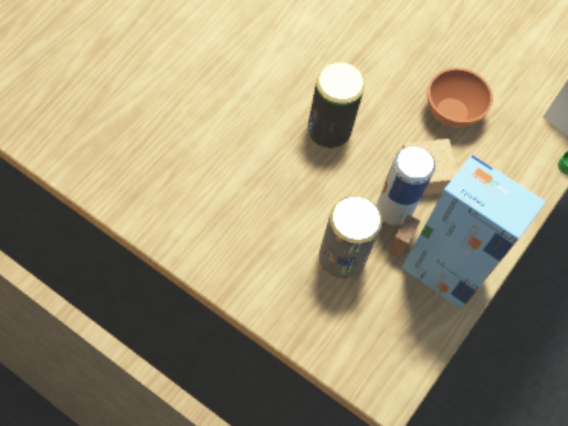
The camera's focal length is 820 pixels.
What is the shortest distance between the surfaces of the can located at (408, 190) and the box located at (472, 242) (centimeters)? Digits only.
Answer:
3.2
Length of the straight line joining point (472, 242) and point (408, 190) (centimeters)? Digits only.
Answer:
12.7
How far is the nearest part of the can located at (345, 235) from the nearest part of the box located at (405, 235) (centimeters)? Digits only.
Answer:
3.2
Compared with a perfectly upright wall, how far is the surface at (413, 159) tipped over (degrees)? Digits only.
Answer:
90
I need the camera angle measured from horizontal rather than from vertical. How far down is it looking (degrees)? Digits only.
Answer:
62
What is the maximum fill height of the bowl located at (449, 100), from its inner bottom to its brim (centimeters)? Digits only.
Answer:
4.2
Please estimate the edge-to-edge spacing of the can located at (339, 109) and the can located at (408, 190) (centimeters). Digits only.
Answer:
9.8
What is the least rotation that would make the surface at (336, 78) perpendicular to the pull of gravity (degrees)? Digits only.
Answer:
0
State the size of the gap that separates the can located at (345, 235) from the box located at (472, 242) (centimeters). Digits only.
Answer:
5.0
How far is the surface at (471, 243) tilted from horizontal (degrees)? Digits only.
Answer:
90
